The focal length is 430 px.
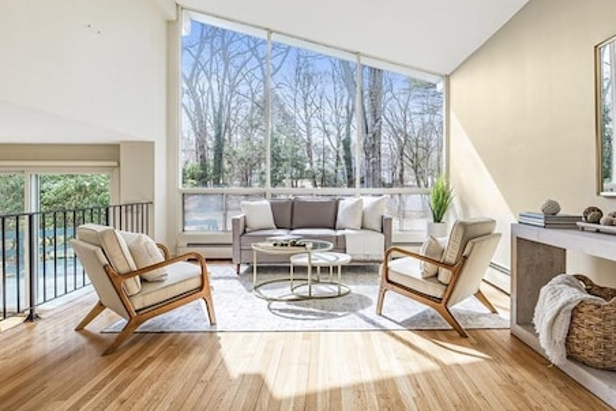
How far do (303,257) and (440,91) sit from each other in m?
3.52

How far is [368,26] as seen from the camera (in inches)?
204

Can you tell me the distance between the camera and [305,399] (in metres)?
2.28

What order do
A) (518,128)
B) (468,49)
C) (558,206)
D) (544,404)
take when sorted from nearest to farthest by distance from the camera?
(544,404), (558,206), (518,128), (468,49)

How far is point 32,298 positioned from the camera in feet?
12.3

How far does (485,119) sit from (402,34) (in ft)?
4.80

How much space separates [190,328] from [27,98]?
2201 mm

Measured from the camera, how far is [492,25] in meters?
4.22

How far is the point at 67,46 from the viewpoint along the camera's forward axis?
3918 millimetres

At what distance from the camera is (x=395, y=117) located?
20.8 feet

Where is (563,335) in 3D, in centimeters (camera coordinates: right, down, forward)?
(144, 73, 236)

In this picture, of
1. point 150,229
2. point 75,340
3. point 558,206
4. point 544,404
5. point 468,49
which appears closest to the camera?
point 544,404

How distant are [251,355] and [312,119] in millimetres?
4290

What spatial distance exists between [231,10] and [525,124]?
4282 mm

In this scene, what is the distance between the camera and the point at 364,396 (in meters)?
2.29

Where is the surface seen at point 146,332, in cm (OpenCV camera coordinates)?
(-119, 94, 336)

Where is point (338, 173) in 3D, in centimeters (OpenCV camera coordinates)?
(48, -50, 650)

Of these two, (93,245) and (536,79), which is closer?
(93,245)

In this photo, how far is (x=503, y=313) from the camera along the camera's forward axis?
3587mm

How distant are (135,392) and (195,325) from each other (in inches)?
40.5

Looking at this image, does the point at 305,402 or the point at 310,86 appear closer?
the point at 305,402

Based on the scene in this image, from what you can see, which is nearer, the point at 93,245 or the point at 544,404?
the point at 544,404

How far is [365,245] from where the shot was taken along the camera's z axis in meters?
5.26
